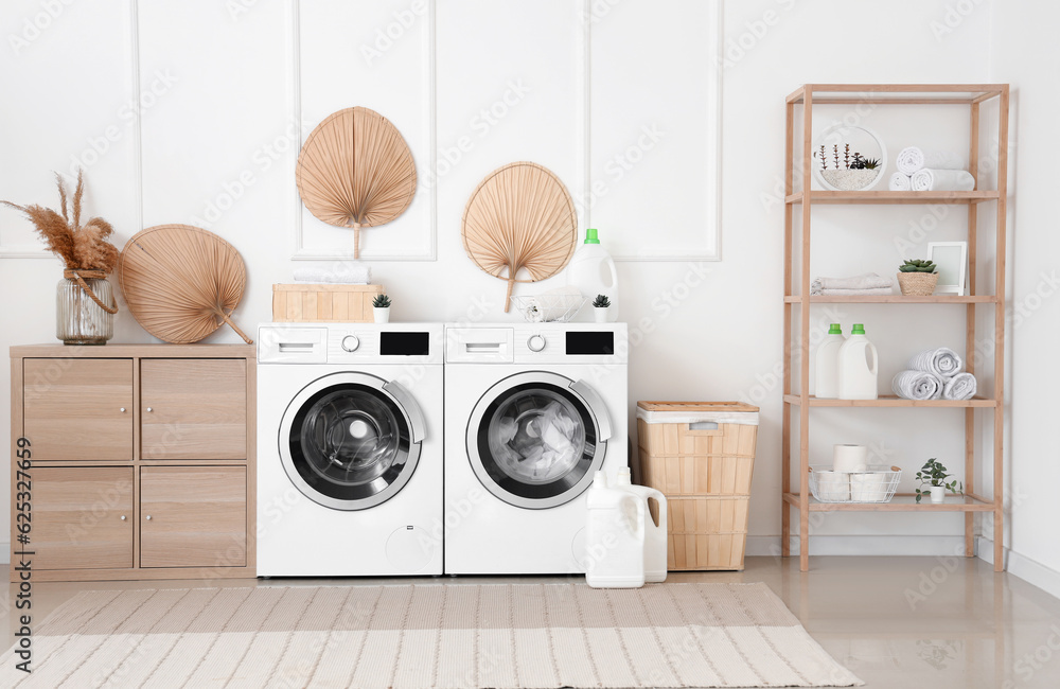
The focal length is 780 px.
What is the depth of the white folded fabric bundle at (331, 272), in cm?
306.2
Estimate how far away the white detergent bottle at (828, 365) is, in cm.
322.5
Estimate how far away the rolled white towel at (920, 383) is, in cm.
311.3
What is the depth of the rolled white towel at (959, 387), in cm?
310.7
